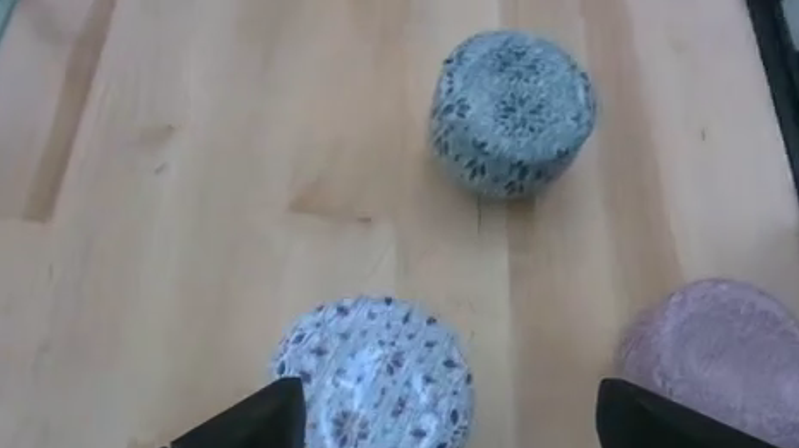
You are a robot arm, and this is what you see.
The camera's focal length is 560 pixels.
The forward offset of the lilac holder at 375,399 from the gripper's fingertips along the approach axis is 4.5 cm.
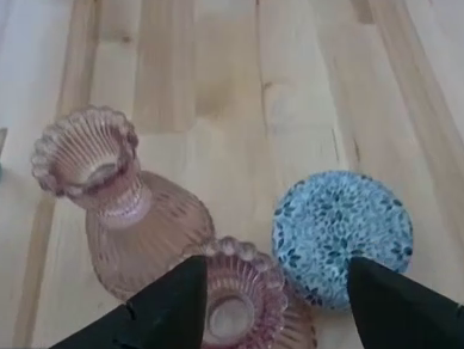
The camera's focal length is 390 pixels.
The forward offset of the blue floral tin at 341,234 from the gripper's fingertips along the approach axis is 5.7 cm.
